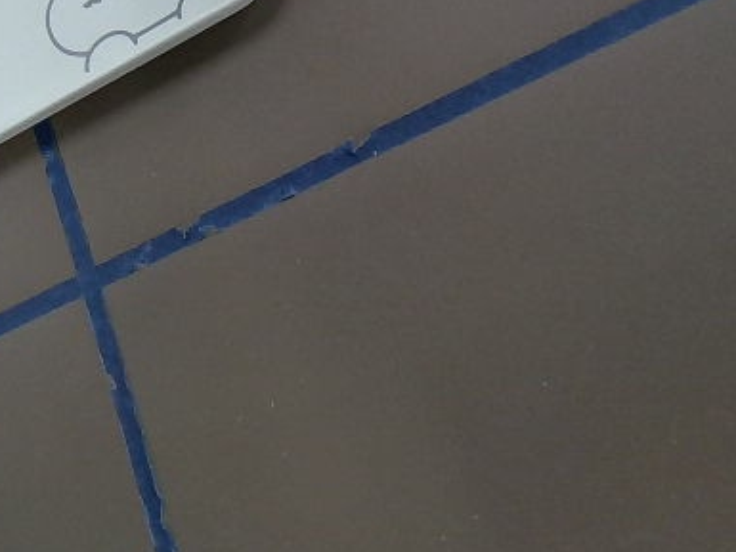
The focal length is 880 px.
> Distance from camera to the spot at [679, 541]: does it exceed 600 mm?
no
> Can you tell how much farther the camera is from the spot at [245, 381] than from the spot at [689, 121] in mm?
46
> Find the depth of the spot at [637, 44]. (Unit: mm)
311
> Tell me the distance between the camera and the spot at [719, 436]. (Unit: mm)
297
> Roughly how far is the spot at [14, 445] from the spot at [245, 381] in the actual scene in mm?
115
